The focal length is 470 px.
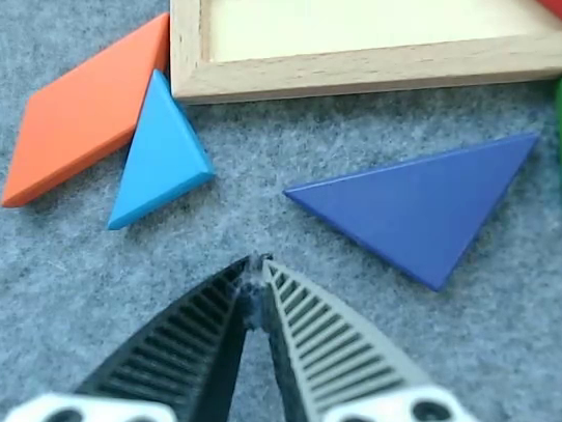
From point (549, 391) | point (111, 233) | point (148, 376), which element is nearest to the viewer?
point (148, 376)

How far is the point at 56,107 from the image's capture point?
13.8 centimetres

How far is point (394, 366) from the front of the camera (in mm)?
84

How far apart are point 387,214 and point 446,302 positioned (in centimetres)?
3.0

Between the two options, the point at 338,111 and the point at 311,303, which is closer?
the point at 311,303

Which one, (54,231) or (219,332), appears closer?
(219,332)

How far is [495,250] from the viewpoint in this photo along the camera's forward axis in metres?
0.125

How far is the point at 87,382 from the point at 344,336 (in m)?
0.048

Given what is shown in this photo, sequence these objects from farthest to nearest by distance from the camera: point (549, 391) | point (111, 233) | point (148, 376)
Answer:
point (111, 233) > point (549, 391) > point (148, 376)

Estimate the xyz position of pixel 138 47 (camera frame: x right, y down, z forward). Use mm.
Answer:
(-41, -47, 134)

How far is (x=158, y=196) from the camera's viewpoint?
0.433 ft

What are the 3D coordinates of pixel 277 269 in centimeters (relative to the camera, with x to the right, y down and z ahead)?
(-0.1, 1.5, 11.8)

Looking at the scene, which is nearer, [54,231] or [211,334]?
[211,334]

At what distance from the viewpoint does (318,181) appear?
4.92 inches

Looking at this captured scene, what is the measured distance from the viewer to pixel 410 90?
0.130m

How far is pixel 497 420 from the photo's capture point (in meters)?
0.123

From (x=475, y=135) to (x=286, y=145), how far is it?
51mm

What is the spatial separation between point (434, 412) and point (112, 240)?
0.105 meters

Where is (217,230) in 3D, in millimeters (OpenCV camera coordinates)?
(-19, 6, 137)

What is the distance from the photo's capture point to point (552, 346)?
0.122 metres

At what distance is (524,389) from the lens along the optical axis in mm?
122

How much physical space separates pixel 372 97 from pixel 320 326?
68 millimetres

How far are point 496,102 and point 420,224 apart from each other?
0.040 meters
